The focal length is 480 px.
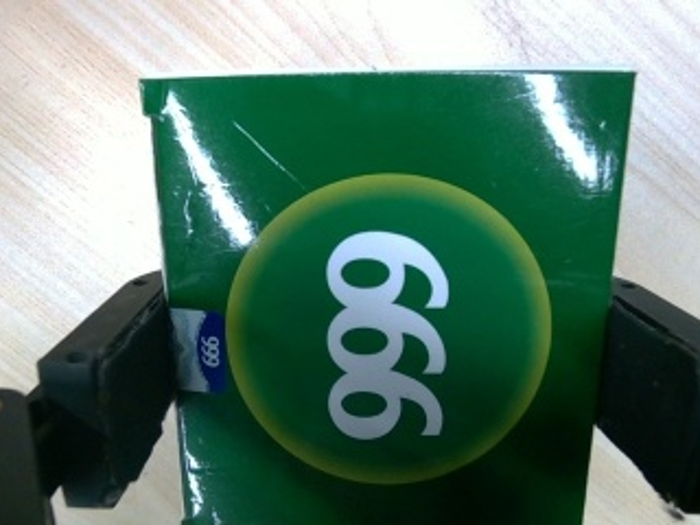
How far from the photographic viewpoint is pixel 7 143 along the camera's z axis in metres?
0.148

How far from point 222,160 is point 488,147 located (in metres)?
0.040

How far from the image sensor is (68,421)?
0.062 meters

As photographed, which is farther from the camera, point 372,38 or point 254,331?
point 372,38

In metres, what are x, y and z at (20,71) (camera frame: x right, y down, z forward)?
(-0.103, -0.060, 0.143)

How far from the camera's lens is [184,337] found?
0.078 m

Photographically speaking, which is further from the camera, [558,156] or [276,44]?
[276,44]

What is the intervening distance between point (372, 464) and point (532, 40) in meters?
0.127

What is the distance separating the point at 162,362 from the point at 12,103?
0.400 ft

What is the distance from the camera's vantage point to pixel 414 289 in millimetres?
75

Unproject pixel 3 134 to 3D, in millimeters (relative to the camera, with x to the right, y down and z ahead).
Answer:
(-112, -41, 147)

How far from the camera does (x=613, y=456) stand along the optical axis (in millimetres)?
166

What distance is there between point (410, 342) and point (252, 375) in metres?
0.026

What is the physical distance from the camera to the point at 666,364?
0.068 metres

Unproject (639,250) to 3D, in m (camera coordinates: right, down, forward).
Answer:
(0.092, -0.004, 0.154)

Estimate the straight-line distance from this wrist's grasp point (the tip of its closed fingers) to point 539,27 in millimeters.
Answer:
95

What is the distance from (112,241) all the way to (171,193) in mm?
97

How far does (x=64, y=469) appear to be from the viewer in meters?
0.064

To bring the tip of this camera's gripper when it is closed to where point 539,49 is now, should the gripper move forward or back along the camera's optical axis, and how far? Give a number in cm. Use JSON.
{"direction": "forward", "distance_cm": 2.9}

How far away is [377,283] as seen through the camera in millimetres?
74

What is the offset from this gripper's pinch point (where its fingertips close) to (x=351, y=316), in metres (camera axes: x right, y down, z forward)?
(-0.004, 0.002, -0.037)

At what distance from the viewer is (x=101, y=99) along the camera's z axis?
145 millimetres

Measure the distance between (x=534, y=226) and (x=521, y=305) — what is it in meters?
0.012

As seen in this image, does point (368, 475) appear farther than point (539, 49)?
No

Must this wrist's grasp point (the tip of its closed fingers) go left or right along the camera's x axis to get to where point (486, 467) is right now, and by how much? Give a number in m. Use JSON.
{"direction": "right", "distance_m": 0.018}
